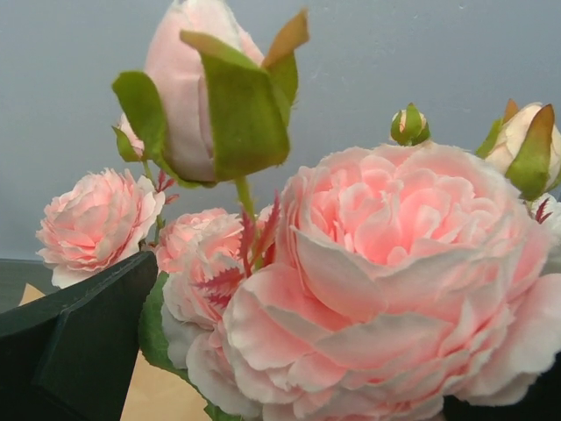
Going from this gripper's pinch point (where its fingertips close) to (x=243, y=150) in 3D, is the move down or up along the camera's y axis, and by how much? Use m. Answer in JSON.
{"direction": "up", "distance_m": 0.033}

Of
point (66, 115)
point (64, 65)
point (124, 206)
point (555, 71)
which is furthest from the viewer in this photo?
point (66, 115)

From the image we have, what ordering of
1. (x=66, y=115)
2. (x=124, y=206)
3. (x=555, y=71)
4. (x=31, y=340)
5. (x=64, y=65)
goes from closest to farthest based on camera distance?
(x=31, y=340)
(x=124, y=206)
(x=555, y=71)
(x=64, y=65)
(x=66, y=115)

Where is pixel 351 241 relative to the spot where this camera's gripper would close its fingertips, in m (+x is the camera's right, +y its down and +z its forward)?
(0.021, -0.014, -0.075)

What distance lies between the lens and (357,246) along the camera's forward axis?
7.4cm

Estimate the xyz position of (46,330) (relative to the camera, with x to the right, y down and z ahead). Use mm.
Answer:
(-49, 25, 77)

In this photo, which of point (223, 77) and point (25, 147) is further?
point (25, 147)

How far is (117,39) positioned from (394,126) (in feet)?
1.54

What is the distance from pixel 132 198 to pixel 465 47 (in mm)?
522

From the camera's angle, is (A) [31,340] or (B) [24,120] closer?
(A) [31,340]

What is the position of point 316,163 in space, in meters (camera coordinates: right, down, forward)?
(0.059, -0.079, 0.644)

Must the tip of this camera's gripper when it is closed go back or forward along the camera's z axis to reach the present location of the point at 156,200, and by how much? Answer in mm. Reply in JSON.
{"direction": "forward", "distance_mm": 59}

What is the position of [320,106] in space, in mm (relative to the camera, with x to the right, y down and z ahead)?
(62, -161, 593)

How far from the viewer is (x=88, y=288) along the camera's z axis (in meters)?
0.10

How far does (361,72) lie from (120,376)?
1.776 feet

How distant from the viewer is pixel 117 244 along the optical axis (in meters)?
0.19

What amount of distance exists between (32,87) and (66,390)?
0.68m

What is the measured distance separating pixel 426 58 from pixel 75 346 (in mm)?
579

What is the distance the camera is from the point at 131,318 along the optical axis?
4.82 inches

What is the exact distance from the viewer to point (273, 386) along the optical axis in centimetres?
6.8

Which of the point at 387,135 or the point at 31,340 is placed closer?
the point at 31,340

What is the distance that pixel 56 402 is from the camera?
0.262 feet

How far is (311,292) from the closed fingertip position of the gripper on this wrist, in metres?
0.08

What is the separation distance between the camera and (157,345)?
0.12 metres

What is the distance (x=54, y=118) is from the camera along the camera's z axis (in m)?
0.64

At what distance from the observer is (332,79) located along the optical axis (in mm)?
570

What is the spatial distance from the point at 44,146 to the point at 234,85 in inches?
28.64
